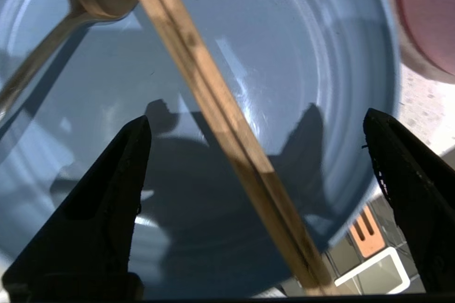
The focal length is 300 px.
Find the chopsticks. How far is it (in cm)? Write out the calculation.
Location: (223, 121)
Edges: (215, 138), (246, 121)
Size in the image = sqrt((246 - 215)^2 + (138 - 121)^2) = 35 px
Real size ≈ 1.6 cm
Distance from the camera = focal length * real size / size in the image = 300 * 1.6 / 35 = 13.7 cm
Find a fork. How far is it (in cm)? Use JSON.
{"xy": [32, 66], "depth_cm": 14.7}
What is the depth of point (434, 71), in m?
0.19
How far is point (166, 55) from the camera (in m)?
0.16
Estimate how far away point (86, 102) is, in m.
0.16
